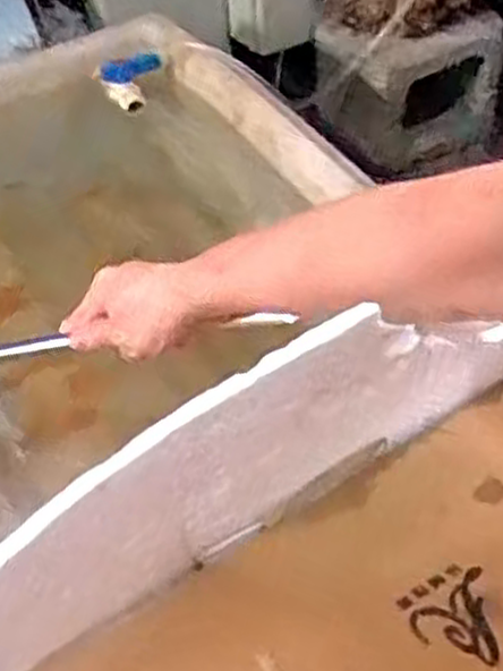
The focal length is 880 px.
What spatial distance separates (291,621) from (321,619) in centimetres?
1.3

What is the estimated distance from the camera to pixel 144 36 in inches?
42.35

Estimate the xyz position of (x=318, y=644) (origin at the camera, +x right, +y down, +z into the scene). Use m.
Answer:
(0.028, 0.129, 0.392)

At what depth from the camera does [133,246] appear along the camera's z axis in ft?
3.582

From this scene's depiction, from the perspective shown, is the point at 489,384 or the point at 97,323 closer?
the point at 489,384

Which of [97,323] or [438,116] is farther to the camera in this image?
[438,116]

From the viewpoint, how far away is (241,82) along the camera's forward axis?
1.038 meters

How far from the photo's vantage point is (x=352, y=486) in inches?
18.63

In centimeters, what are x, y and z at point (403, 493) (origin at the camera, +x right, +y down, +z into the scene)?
(7.6, 7.8, 45.7)

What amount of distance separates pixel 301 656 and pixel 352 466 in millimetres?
118

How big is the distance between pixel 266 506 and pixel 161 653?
8.6 cm

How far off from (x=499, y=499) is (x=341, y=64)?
37.84 inches

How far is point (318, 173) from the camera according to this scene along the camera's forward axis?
90.5 centimetres

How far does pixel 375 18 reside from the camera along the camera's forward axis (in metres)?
1.227

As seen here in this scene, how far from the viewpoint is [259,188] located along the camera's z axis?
1036mm

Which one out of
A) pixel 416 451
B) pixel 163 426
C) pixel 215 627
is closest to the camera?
pixel 163 426

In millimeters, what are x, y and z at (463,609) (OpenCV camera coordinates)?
(88, 112, 384)

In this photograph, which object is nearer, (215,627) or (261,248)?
(215,627)

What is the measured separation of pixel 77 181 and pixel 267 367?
0.768 metres

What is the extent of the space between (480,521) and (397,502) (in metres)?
0.045

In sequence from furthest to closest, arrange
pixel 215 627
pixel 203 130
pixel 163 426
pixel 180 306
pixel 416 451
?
1. pixel 203 130
2. pixel 180 306
3. pixel 416 451
4. pixel 215 627
5. pixel 163 426

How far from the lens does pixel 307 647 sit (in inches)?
15.42

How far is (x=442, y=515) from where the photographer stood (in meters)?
0.436
